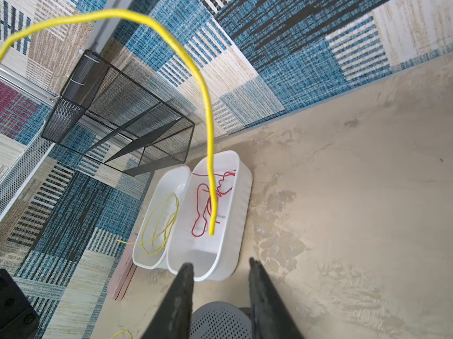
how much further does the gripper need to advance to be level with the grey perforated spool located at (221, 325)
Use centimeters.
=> 10.5 cm
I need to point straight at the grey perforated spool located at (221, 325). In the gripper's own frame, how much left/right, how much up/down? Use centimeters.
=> 0.3 cm right and 24.4 cm down
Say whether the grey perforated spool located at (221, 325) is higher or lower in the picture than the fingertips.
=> lower
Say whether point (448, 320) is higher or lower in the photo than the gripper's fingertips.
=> lower
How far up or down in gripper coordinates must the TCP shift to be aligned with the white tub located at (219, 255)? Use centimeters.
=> 21.9 cm down
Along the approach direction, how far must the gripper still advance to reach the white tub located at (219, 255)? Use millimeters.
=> 191 mm
